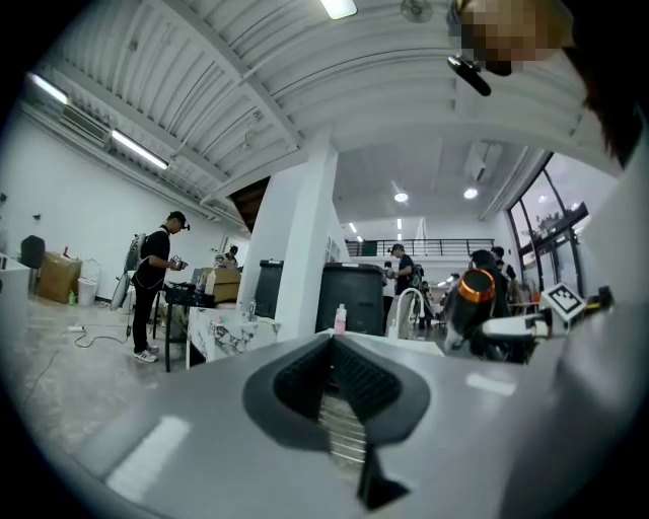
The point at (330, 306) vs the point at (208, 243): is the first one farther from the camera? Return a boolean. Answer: false
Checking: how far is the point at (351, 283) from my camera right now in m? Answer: 1.22
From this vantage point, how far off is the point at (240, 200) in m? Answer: 2.82
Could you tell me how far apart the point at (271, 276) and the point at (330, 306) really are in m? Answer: 0.69
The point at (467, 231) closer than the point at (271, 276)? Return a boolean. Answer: false
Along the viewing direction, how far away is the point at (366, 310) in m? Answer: 1.13
